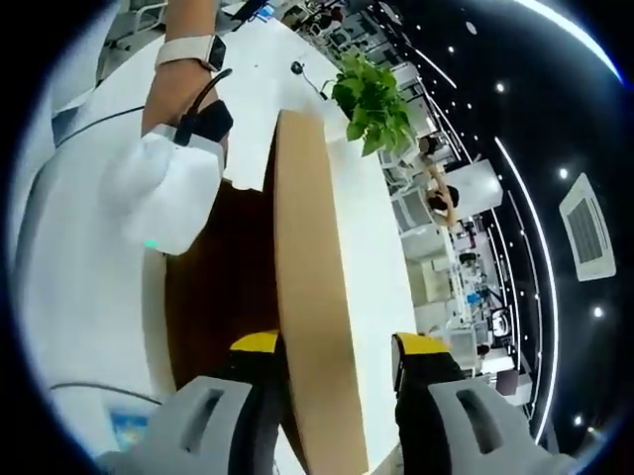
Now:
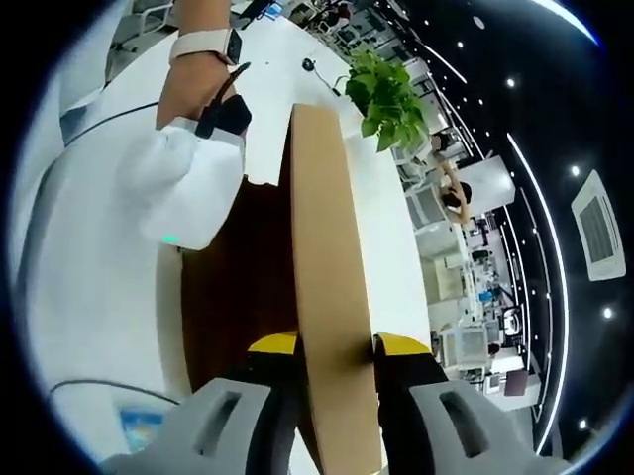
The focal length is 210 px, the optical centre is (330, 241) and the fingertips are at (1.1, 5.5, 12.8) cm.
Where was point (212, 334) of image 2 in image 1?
[196, 337]
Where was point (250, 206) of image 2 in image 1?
[233, 211]
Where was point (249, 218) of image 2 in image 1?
[231, 223]
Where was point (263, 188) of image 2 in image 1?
[246, 193]
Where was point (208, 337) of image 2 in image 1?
[192, 340]
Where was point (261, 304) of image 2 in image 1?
[243, 308]
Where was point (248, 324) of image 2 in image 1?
[231, 327]
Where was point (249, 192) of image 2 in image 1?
[233, 197]
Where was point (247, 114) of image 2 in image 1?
[228, 119]
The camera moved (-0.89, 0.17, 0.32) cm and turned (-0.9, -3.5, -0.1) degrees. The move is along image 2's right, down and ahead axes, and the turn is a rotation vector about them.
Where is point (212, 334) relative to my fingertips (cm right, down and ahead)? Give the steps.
Match in image 1: (196, 337)
Lens distortion: too large to triangulate
Estimated depth ~ 22.0 cm
Right of the camera ~ -15.4 cm
Down from the camera ~ 12.2 cm
From the fingertips = (right, down, depth) - fingertips = (-15.4, 12.2, 22.0) - (1.1, 5.5, 12.8) = (-16.5, 6.7, 9.2) cm
Is that point where the fingertips would close? no
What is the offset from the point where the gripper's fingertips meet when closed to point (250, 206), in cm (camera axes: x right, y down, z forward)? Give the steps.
Match in image 1: (233, 211)
Lens distortion: small
With the camera's turn undone = (233, 211) rotated by (0.9, 3.5, 0.1) degrees = (248, 208)
Disparity in x = 248 - 250 = -2 px, too small to triangulate
Estimated depth ~ 28.7 cm
Right of the camera ~ -11.8 cm
Down from the camera ~ -5.1 cm
From the fingertips = (right, down, depth) - fingertips = (-11.8, -5.1, 28.7) - (1.1, 5.5, 12.8) = (-12.9, -10.6, 15.9) cm
Is that point where the fingertips would close? no
